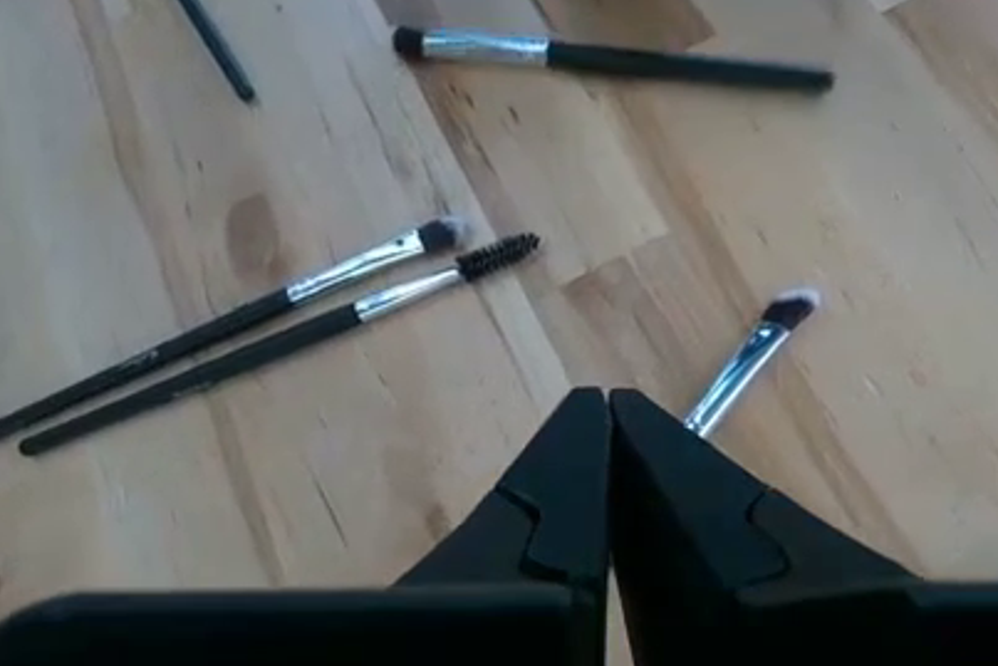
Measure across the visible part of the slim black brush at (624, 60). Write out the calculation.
Real size ≈ 13.5 cm
Endpoints: (394, 40), (833, 79)
Size in the image = √((833 - 394)² + (79 - 40)²) = 441 px
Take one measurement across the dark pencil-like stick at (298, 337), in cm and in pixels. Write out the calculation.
Real size ≈ 15.8 cm
Endpoints: (20, 450), (539, 240)
Size in the image = √((539 - 20)² + (450 - 240)²) = 560 px
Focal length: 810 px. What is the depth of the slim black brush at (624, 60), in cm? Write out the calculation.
Depth = focal length × real size / size in the image = 810 × 13.5 / 441 = 24.8 cm
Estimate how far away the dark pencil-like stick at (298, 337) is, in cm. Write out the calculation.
Depth = focal length × real size / size in the image = 810 × 15.8 / 560 = 22.9 cm
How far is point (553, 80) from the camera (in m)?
0.247
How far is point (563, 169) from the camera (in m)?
0.235
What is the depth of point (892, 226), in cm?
21.4
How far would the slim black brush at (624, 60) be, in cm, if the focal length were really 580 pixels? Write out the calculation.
Depth = focal length × real size / size in the image = 580 × 13.5 / 441 = 17.8 cm
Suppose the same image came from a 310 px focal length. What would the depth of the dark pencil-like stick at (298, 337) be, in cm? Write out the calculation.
Depth = focal length × real size / size in the image = 310 × 15.8 / 560 = 8.7 cm
